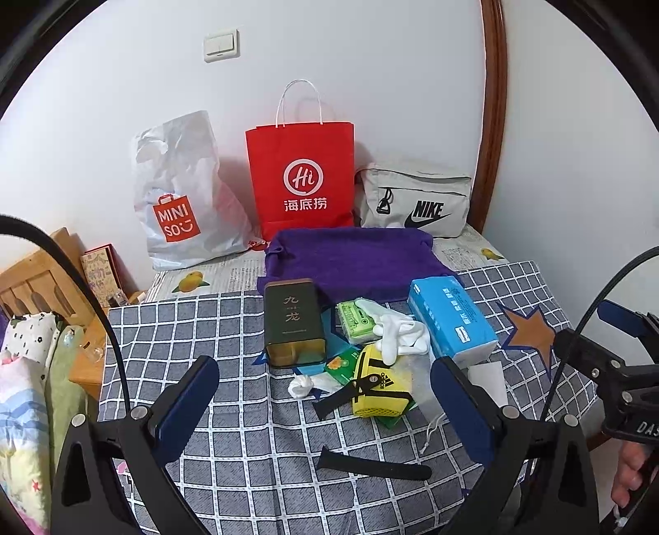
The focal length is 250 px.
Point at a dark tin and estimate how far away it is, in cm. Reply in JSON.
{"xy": [293, 323], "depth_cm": 32.7}
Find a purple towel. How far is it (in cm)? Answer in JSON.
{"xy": [350, 259], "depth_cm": 53.3}
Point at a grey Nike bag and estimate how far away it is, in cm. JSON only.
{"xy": [416, 201], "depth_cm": 56.5}
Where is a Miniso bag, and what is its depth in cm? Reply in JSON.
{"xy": [181, 197], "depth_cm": 40.1}
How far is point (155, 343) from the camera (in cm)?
35.9
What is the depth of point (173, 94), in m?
0.413
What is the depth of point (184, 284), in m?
0.480
